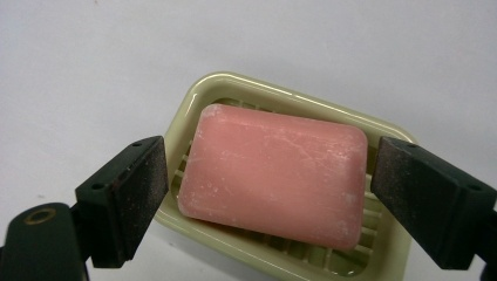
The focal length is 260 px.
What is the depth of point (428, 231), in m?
0.072
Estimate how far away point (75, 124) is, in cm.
17.1
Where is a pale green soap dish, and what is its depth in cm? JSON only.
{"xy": [291, 260], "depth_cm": 11.0}
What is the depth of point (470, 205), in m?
0.062
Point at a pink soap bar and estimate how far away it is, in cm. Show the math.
Location: (274, 176)
Opposite edges: (189, 155), (363, 191)
Span in the image = √((363 − 189)² + (191 − 155)²) = 178 px
Real span ≈ 7.5 cm
Distance = focal length × real span / span in the image = 260 × 7.5 / 178 = 11.0 cm
